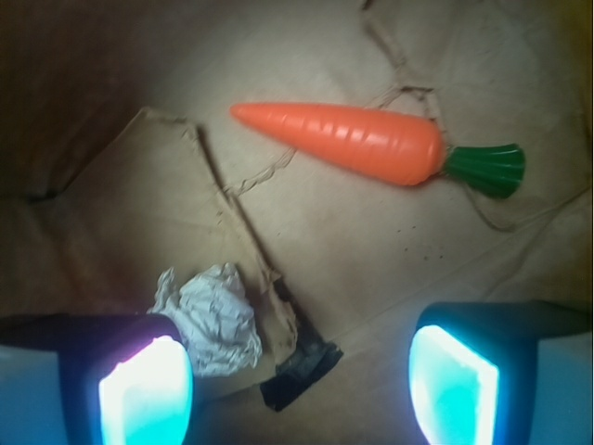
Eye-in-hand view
the point at <589, 283> distance from lens: 0.109 m
the point at <373, 327> distance from lens: 0.136 m
the point at <307, 226> distance from lens: 0.141 m
